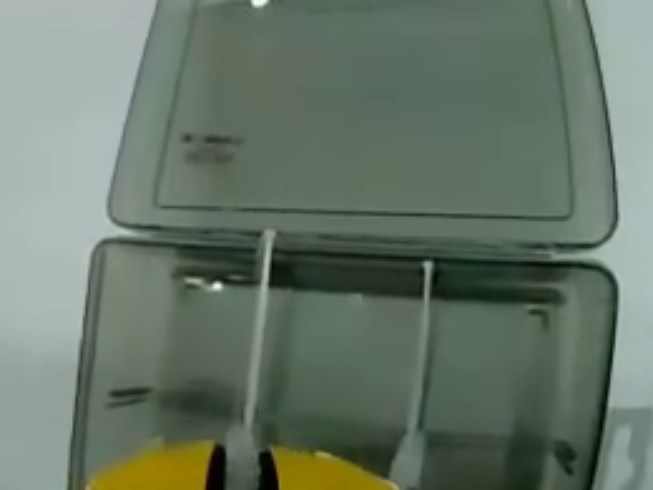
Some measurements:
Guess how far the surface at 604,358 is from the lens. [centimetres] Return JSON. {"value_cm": 12.6}
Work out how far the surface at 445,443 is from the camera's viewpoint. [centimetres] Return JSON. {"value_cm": 17.2}
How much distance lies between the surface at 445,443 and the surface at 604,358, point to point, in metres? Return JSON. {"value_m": 0.068}
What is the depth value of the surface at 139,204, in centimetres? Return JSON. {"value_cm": 17.3}
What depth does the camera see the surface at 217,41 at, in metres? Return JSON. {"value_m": 0.190}
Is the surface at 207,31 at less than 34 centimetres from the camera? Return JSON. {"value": true}
